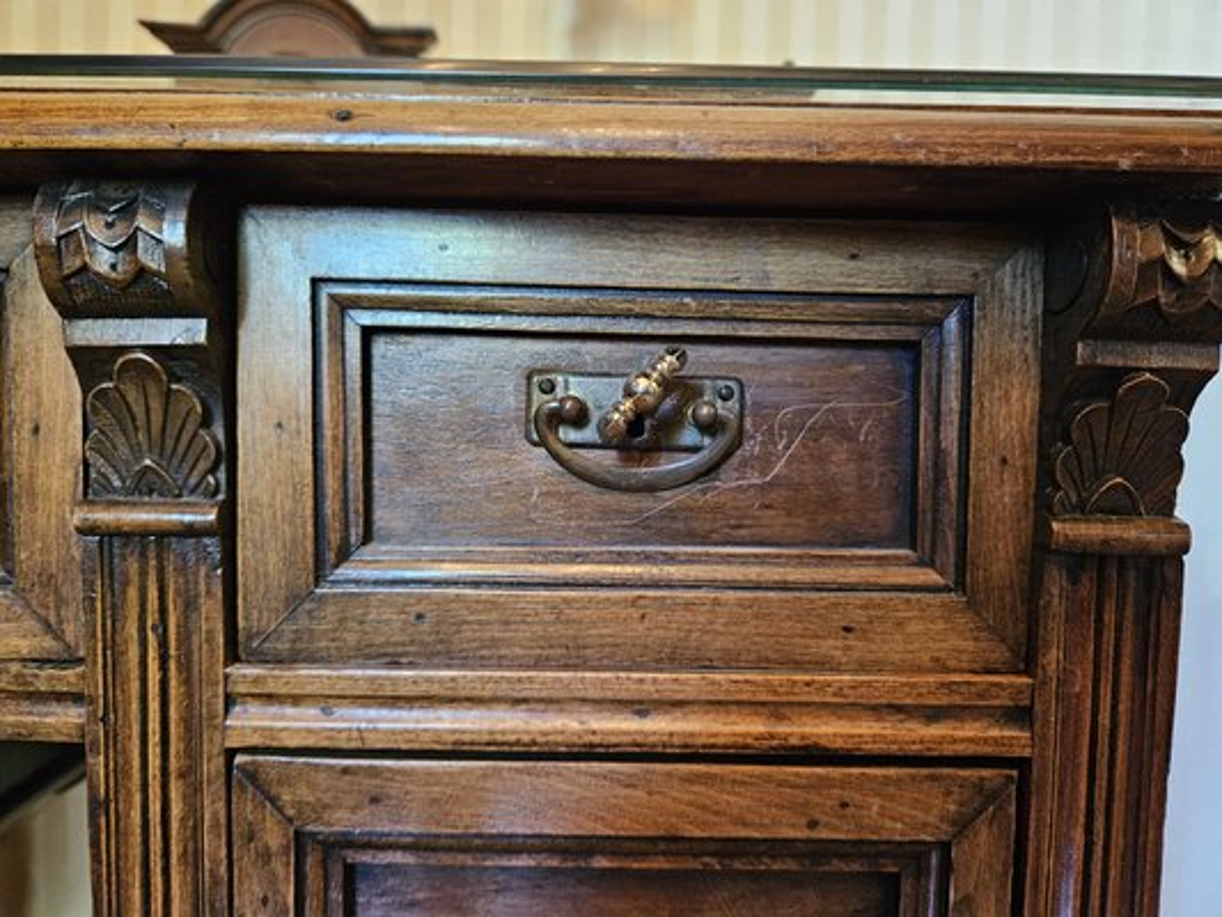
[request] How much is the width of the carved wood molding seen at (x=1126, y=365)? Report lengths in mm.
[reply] ~65 mm
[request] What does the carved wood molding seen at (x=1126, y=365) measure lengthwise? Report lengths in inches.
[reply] ~5.4 in
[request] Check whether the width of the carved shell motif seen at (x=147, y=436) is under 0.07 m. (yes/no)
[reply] yes
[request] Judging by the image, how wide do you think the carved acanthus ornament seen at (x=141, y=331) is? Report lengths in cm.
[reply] ~6.3 cm
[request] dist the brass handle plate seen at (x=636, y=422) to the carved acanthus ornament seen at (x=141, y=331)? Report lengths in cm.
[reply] ~20.3 cm
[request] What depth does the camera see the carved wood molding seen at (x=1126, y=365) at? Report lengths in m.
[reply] ~0.438 m
